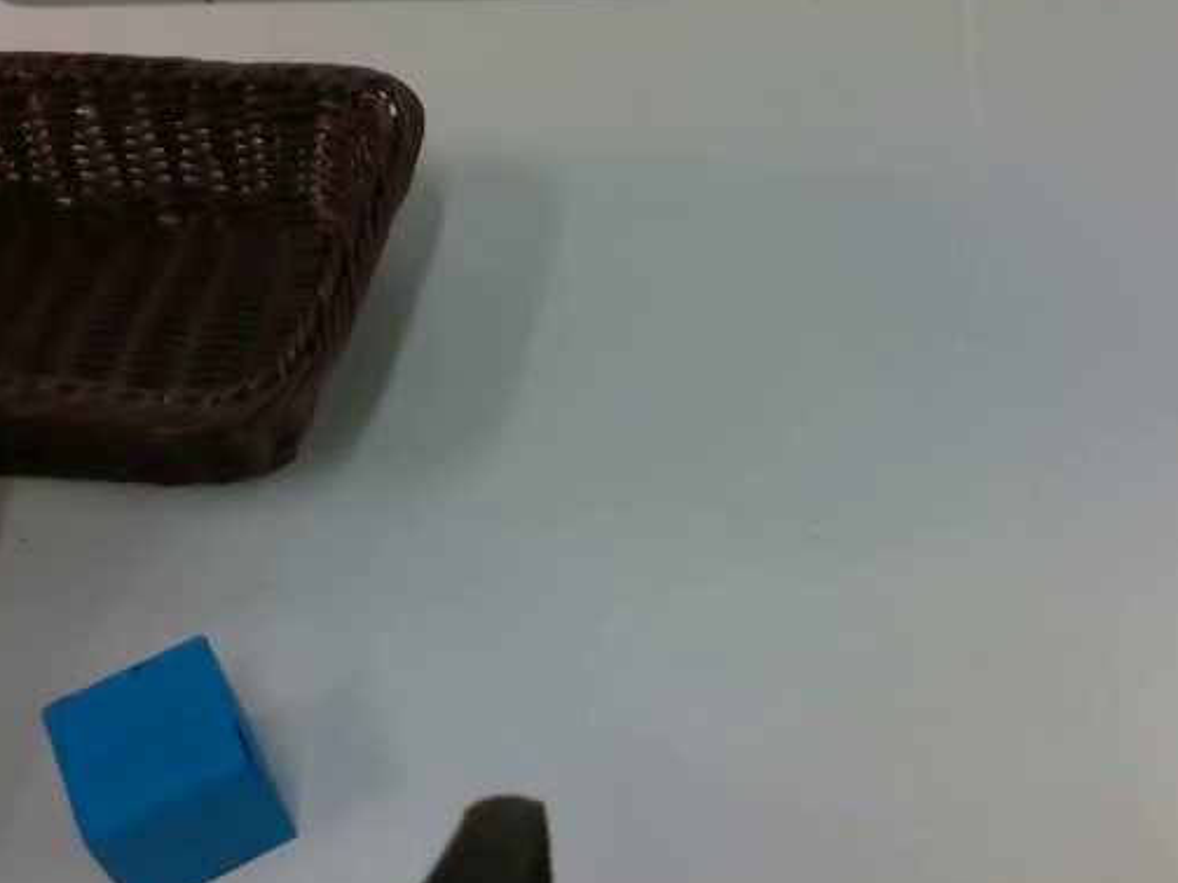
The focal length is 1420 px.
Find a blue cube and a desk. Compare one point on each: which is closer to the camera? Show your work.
Blue cube: at (165, 771), depth ≈ 39.1 cm
Desk: at (919, 371), depth ≈ 53.2 cm
Compare the depths: 39.1 < 53.2
Closer: blue cube
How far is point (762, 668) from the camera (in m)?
0.46
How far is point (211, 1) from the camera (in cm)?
76.7
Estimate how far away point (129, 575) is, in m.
0.50
